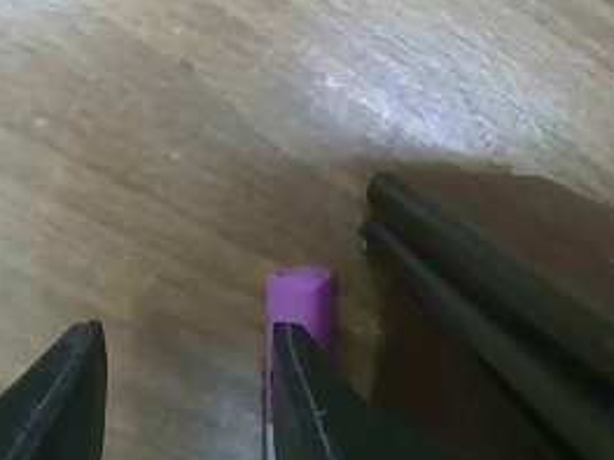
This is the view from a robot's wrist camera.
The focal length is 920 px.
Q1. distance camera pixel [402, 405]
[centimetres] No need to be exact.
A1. Looks like 17 centimetres.

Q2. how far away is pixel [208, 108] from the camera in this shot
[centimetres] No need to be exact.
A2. Maybe 16 centimetres.

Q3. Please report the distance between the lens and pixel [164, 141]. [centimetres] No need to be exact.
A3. Its depth is about 16 centimetres.

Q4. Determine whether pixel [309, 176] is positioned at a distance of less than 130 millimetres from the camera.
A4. No

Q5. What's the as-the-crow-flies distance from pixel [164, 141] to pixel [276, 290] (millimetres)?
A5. Looks like 35 millimetres.

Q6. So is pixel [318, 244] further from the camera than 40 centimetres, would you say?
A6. No

